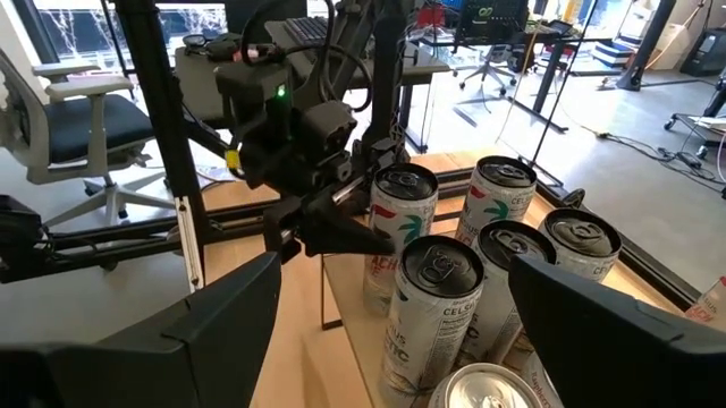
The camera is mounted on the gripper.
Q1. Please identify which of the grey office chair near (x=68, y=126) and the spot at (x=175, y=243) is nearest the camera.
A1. The spot at (x=175, y=243) is closer.

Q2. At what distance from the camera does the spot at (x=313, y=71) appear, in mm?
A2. About 429 mm from the camera.

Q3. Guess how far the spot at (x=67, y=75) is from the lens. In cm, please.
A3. Its depth is about 161.8 cm.

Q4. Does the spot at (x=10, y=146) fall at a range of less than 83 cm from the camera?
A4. no

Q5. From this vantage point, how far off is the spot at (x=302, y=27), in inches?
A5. Depth: 50.0 in.

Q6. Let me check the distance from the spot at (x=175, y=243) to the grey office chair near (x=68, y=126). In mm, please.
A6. Just about 1198 mm.

